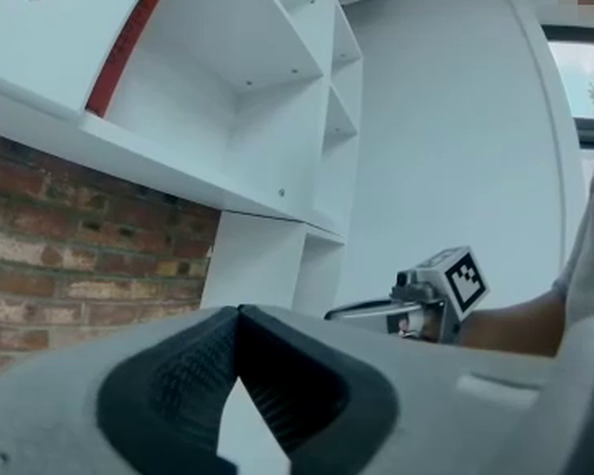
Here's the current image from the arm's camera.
What's the extra depth of point (368, 31) beyond point (257, 69)?
1) 62.3 cm
2) 129.7 cm
3) 270.1 cm
1
What's the depth to point (292, 215)?
1) 41.7 cm
2) 72.1 cm
3) 24.2 cm
1
i need the depth for point (170, 218)
1) 108.4 cm
2) 53.1 cm
3) 221.4 cm
2
Which has the larger distance to the camera, point (389, 319) or point (214, 109)?
1) point (389, 319)
2) point (214, 109)
2
I want to know how far point (389, 319) is from point (214, 109).
1) 53.9 cm
2) 112.0 cm
1
Please tell me the depth of point (441, 25) as seen from the camera.
1) 59.8 cm
2) 92.0 cm
2
Roughly how far is point (170, 218) from point (292, 215) in the actual scene?
1) 31.3 cm
2) 16.7 cm
1
